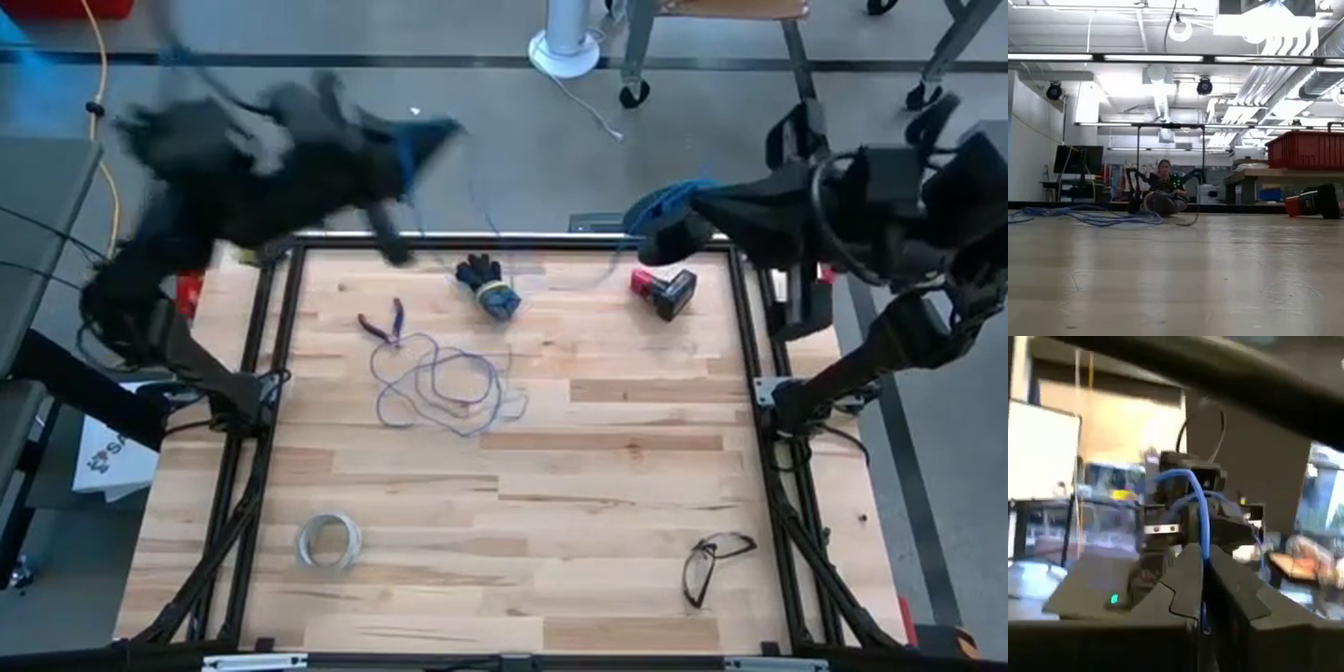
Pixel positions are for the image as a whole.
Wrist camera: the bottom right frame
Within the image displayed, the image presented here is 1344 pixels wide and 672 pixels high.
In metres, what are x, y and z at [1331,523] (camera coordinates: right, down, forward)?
(1.982, 0.244, 3.847)

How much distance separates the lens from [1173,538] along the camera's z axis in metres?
0.338

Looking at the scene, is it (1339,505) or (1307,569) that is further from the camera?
(1339,505)

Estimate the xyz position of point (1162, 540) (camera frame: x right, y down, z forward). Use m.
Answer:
(-0.015, 0.041, 0.340)

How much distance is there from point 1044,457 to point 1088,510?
2.555 feet

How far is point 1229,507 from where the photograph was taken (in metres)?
0.365

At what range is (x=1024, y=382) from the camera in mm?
2989

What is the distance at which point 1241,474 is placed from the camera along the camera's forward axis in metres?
3.435

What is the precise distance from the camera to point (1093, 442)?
3.250 metres

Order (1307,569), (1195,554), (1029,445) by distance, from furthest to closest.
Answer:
(1029,445) > (1307,569) > (1195,554)

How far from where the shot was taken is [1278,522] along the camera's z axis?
352.1 centimetres

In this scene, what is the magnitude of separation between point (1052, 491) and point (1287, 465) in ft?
8.427

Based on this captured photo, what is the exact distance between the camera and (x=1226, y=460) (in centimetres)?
340.6

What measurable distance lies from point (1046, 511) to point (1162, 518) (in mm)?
3030

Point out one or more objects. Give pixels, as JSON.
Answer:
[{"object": "strand", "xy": [1204, 519]}]

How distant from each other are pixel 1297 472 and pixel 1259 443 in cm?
55.8

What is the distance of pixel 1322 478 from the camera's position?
3.758 metres

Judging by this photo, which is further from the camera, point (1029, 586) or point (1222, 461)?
point (1222, 461)
